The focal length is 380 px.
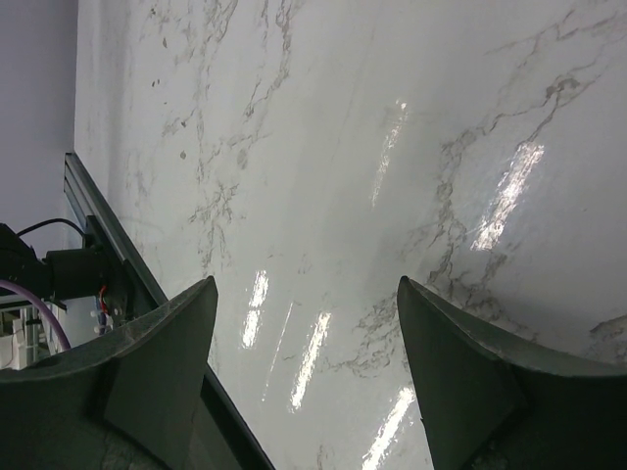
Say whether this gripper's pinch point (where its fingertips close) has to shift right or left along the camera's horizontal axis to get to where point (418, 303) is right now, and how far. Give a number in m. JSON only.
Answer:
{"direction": "right", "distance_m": 0.036}

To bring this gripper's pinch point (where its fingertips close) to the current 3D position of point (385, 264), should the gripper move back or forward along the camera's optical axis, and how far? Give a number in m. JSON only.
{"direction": "forward", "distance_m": 0.020}

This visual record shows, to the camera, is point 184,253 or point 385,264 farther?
point 184,253

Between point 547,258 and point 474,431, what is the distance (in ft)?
0.217

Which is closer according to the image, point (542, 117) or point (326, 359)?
point (542, 117)

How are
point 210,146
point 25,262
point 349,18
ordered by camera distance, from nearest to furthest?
point 349,18, point 210,146, point 25,262

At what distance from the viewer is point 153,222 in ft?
1.245

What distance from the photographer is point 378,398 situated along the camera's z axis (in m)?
0.177

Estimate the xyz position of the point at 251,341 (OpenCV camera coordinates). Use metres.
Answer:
(-0.041, 0.071, 0.257)

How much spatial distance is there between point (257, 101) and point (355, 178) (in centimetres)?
9.5

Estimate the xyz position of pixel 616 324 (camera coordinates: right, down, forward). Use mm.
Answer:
(87, 25, 109)

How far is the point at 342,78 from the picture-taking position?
181 millimetres

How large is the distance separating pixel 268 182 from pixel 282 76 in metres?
0.060

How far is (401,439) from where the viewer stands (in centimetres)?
16.8

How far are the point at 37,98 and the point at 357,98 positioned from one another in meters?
0.668

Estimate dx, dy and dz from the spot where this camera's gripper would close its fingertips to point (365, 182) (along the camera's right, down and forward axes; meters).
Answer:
(0.027, -0.045, 0.025)

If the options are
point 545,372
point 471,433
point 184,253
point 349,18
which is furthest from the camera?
point 184,253

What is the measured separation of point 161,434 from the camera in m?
0.094

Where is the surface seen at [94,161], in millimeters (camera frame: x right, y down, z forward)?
(-308, -106, 539)

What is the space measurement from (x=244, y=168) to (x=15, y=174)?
2.052ft

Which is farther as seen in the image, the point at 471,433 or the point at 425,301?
the point at 425,301

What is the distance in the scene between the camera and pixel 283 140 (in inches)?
8.53

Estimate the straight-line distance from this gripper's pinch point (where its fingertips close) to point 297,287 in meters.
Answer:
0.068

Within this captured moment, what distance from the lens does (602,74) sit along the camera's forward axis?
10.8 cm

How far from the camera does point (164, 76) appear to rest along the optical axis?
1.105ft

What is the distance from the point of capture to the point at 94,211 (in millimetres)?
554

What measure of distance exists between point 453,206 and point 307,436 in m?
0.157
